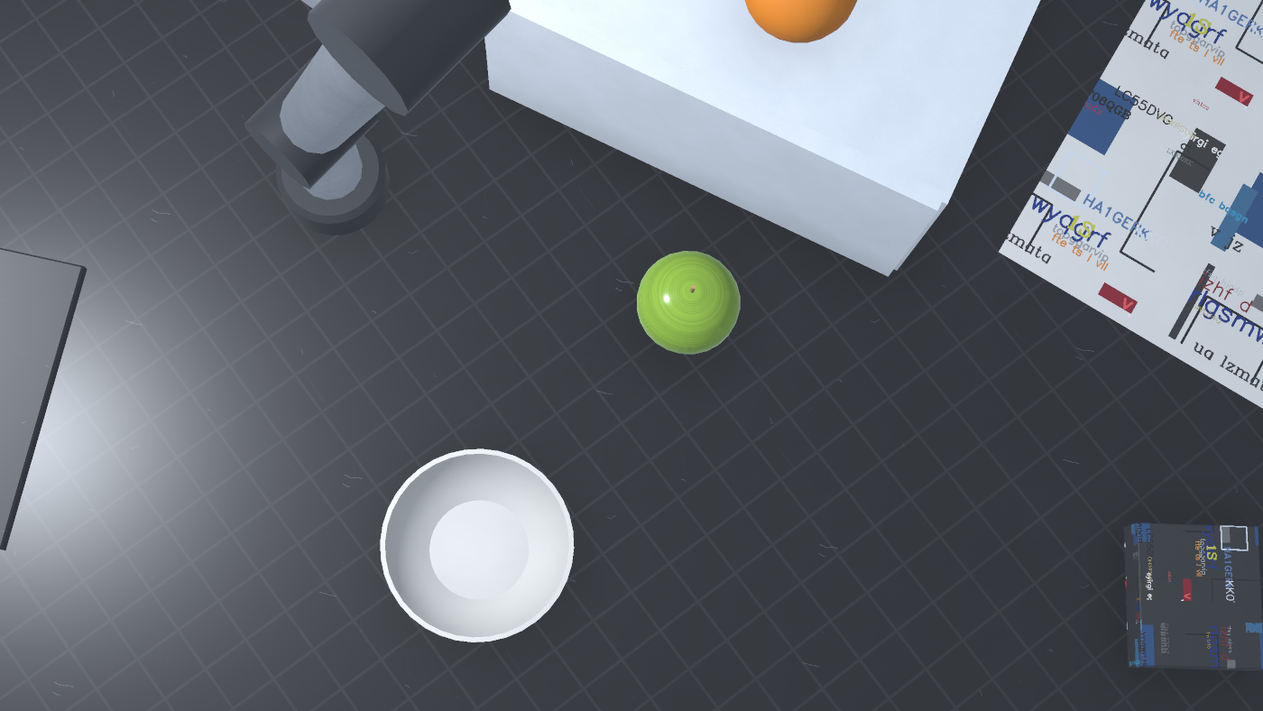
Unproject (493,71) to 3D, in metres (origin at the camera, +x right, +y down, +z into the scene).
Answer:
(-0.088, -0.182, 1.139)

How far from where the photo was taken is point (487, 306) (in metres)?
1.15

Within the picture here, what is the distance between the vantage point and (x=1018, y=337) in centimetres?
115.8

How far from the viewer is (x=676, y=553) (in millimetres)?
1118

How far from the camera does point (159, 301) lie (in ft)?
3.73

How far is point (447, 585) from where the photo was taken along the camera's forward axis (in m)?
1.10

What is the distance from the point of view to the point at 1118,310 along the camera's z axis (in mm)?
1164

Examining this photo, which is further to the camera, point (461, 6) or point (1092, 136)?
point (1092, 136)

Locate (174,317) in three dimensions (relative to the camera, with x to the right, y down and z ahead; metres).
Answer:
(-0.292, -0.024, 1.134)

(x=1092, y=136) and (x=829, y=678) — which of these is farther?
(x=1092, y=136)

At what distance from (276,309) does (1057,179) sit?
20.48 inches

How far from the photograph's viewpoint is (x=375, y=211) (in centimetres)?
114.1

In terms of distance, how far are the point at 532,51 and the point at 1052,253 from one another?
0.37 metres

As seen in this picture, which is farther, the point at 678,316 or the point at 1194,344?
the point at 1194,344

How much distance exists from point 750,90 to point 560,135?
187 millimetres

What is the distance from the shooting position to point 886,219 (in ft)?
3.50

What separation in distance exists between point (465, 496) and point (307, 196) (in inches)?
8.41

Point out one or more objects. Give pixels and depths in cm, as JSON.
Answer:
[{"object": "box", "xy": [1193, 596], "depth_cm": 110.0}]
